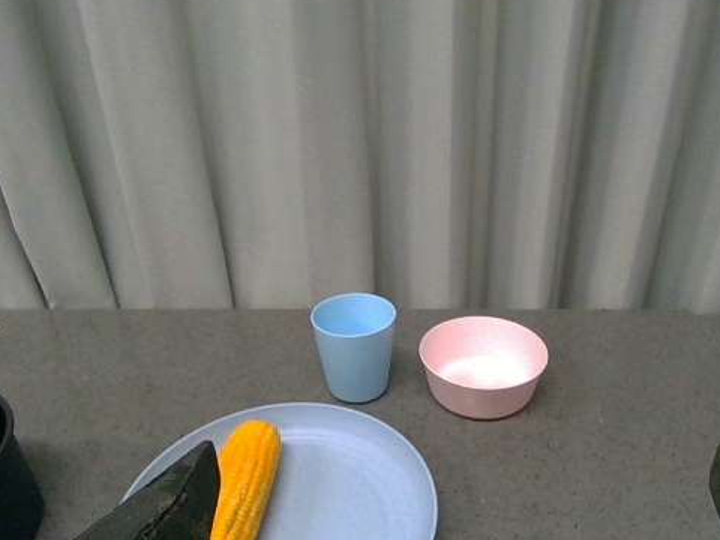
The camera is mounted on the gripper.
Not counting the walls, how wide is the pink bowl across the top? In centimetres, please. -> About 11.6 centimetres.
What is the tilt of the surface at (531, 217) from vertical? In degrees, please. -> About 1°.
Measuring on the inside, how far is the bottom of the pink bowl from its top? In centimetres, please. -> About 4.2 centimetres.
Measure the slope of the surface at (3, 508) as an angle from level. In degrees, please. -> About 87°.
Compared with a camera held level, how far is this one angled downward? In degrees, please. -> About 25°.
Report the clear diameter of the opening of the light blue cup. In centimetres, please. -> About 7.2 centimetres.
